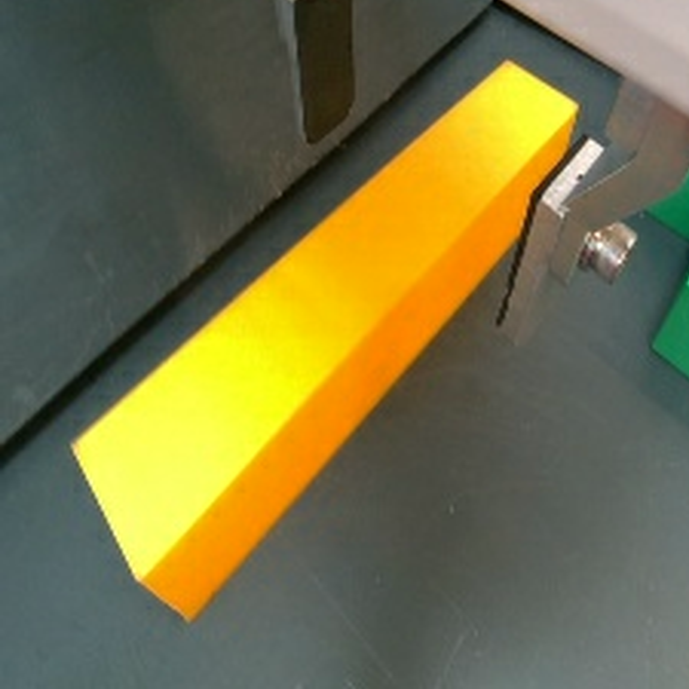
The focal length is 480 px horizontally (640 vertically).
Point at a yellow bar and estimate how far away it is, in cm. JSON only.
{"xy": [200, 460], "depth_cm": 12.5}
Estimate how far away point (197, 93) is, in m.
0.194
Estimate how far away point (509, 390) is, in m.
0.177
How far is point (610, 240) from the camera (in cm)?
11.4
